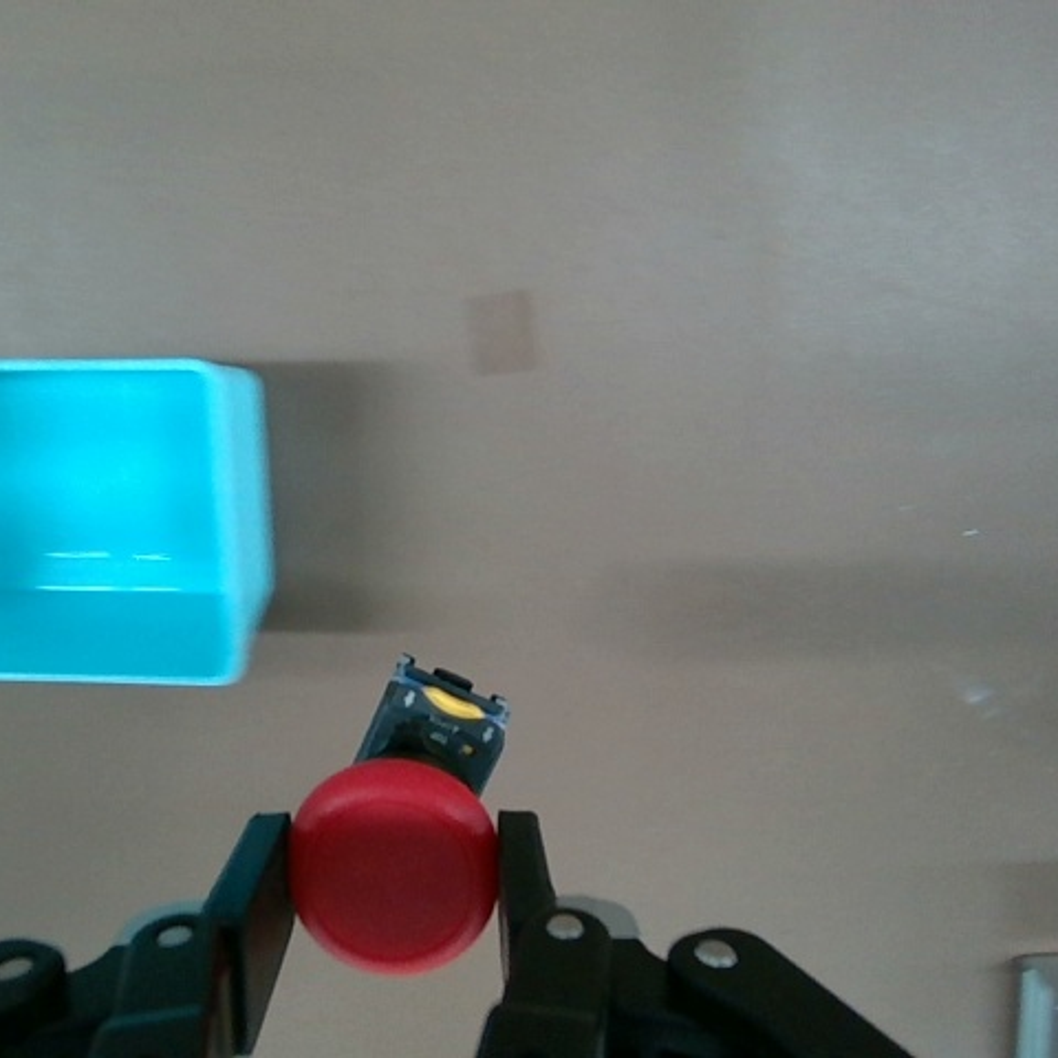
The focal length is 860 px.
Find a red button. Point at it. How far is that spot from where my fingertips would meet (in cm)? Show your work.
Where the fingertips would meet: pixel (394, 861), depth ≈ 16.4 cm
Red button: pixel (393, 865), depth ≈ 14.6 cm
Forward = object depth - fingertip depth = 14.6 - 16.4 = -1.8 cm
Right of the fingertips ≈ 0.1 cm
Down from the fingertips ≈ -0.6 cm
Straight-line distance = √(forward² + right² + down²) = √((-1.8)² + 0.1² + (-0.6)²) = 1.9 cm
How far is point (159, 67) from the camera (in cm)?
30.1
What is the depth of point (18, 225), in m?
0.317
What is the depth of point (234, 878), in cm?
13.5
